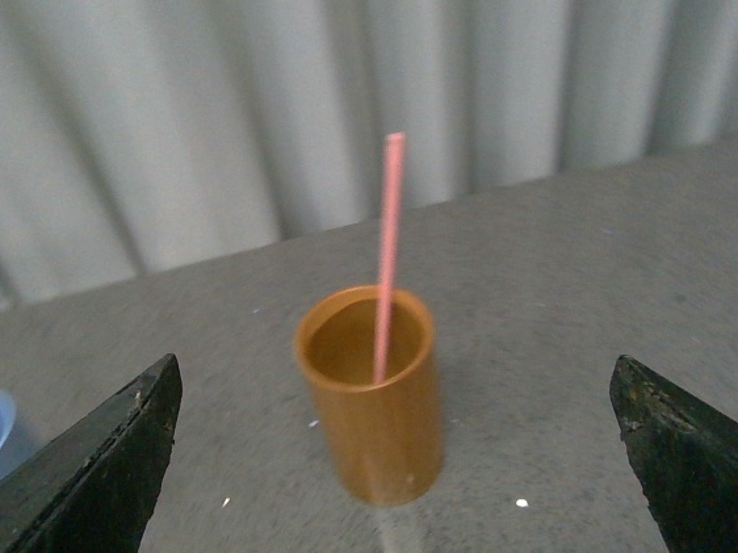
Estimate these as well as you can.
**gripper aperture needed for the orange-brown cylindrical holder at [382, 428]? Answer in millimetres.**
73 millimetres

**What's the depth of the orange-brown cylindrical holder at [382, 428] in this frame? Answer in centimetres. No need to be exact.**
29 centimetres

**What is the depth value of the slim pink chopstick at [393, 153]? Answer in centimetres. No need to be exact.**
26 centimetres

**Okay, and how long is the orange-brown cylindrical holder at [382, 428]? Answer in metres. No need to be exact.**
0.15 metres

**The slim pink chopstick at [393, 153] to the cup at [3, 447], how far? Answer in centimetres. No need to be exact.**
27 centimetres

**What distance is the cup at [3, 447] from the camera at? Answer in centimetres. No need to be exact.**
29 centimetres

